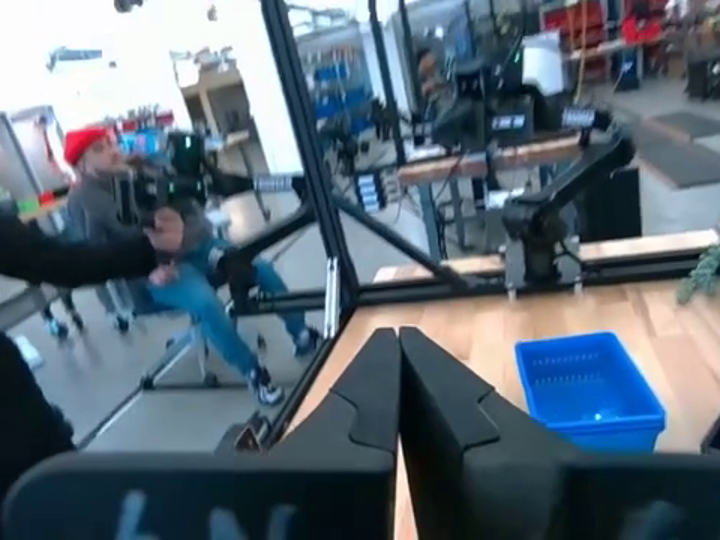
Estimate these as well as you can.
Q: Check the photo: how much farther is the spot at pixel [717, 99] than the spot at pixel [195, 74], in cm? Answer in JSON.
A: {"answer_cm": 85.5}
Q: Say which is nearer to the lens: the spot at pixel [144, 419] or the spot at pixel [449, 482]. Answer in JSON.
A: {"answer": "spot at pixel [449, 482]"}
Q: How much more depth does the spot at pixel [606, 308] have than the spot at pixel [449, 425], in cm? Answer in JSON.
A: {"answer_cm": 68.5}
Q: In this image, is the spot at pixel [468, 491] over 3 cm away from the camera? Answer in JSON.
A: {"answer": true}
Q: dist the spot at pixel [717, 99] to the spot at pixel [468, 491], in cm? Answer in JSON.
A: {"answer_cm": 654.2}
